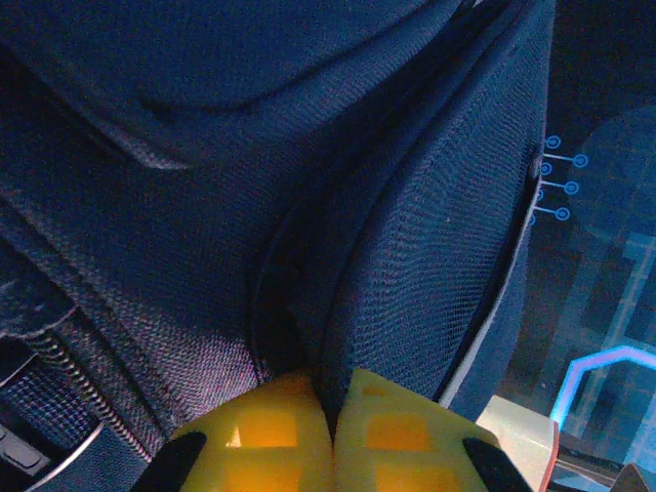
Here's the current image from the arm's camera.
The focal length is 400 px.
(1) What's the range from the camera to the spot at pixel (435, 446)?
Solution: 6cm.
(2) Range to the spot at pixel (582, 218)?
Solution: 55cm.
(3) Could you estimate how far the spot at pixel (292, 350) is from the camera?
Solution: 9cm.
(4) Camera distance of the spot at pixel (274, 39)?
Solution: 7cm.
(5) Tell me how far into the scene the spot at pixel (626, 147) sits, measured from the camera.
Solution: 51cm.
